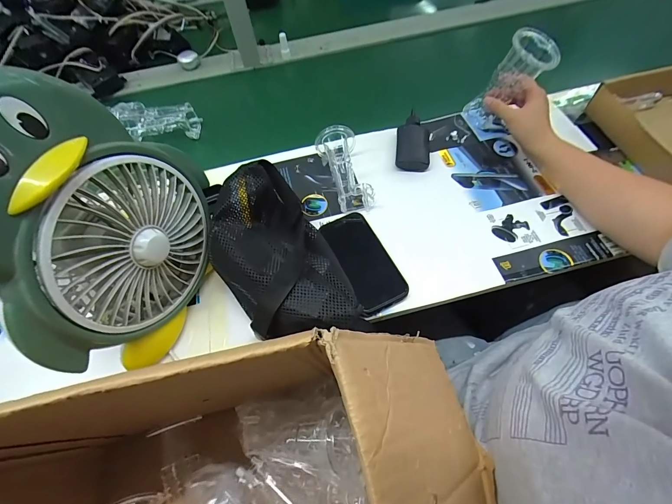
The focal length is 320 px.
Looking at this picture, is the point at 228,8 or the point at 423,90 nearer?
the point at 228,8

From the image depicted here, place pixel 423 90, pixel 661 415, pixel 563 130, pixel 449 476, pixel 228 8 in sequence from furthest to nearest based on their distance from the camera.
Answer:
pixel 423 90
pixel 228 8
pixel 563 130
pixel 449 476
pixel 661 415

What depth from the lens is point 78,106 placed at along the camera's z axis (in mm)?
279

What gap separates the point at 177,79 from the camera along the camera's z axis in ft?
2.543

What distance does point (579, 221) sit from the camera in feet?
1.516

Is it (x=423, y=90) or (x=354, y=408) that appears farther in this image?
(x=423, y=90)

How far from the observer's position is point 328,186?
52.7 centimetres

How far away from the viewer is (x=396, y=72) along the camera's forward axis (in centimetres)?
85.8

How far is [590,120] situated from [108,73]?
96.2 centimetres

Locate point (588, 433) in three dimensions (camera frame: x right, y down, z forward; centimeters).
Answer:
(15.7, 11.3, 19.7)

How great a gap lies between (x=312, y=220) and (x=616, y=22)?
845mm

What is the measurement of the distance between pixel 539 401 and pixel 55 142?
1.432 feet

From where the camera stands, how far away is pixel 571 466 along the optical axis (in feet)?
0.653

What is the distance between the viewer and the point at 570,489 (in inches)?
7.59

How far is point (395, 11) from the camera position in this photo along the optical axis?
1.176 m

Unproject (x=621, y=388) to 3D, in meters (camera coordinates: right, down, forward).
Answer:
(0.191, 0.092, 0.212)

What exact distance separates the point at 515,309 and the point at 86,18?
1103 millimetres

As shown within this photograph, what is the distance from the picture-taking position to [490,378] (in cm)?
44.4

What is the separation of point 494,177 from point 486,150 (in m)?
0.061

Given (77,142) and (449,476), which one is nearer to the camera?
(449,476)

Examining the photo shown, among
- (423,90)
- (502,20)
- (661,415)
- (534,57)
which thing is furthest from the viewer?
(423,90)

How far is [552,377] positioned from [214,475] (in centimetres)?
39.9

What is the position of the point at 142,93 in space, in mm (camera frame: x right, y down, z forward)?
(-459, -377, 751)
